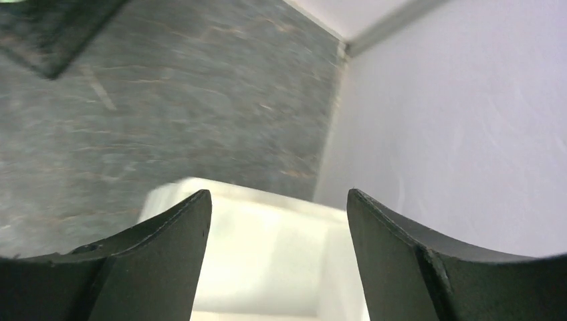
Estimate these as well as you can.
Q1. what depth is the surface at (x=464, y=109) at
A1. 38.4 cm

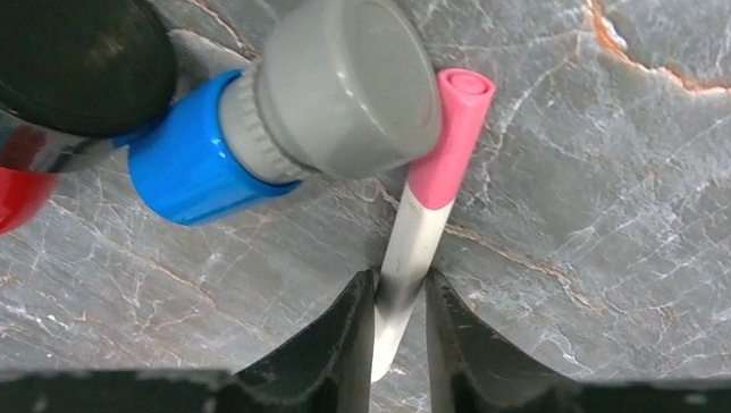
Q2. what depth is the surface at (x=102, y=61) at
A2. 9.7 cm

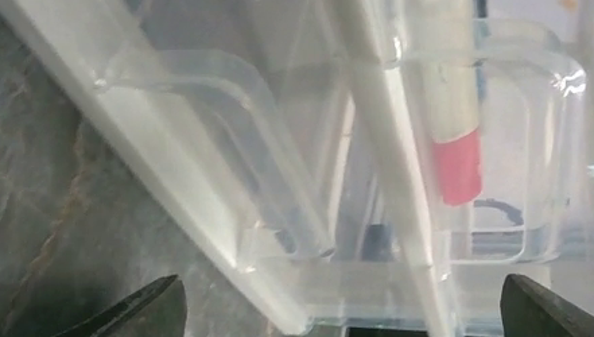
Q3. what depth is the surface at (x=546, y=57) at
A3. 10.9 cm

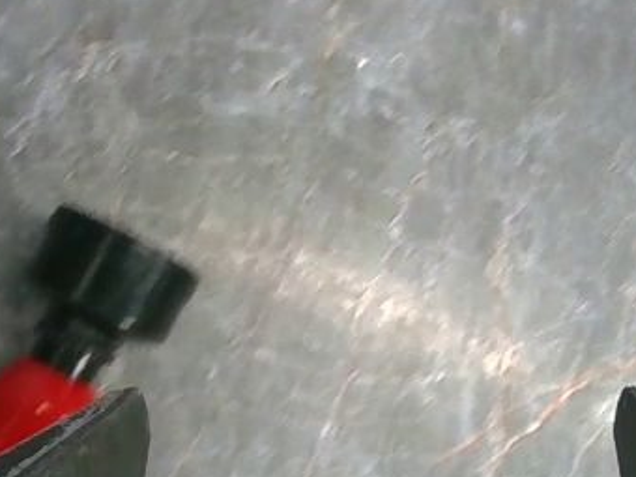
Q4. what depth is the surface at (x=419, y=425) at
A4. 26.2 cm

